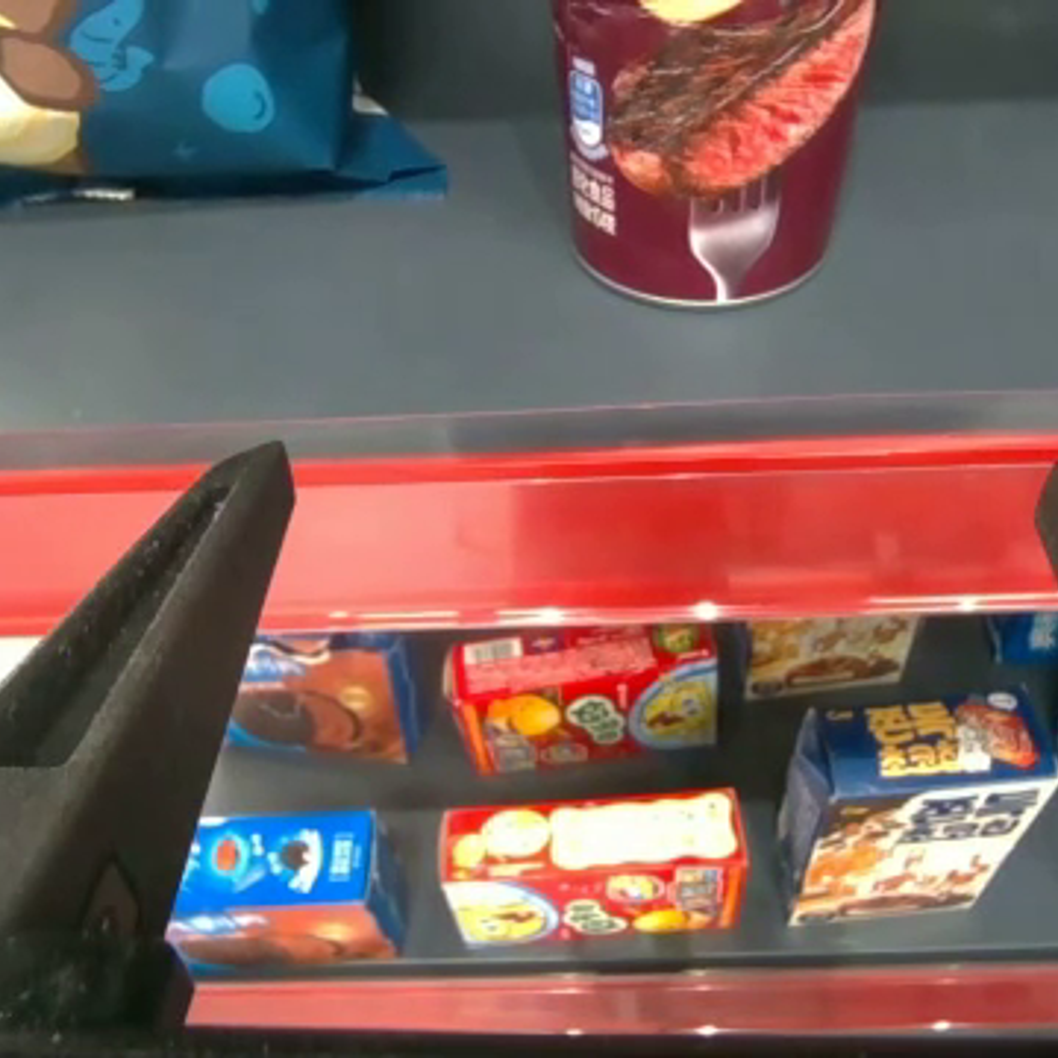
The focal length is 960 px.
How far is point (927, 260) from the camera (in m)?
0.233
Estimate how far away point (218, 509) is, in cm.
10.8
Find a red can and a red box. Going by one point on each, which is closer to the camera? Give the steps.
Red can: at (709, 83), depth ≈ 18.5 cm
Red box: at (624, 865), depth ≈ 45.0 cm
Depths: 18.5 < 45.0
Closer to the camera: red can
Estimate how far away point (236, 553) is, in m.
0.106
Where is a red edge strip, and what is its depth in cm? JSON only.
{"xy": [844, 524], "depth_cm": 20.6}
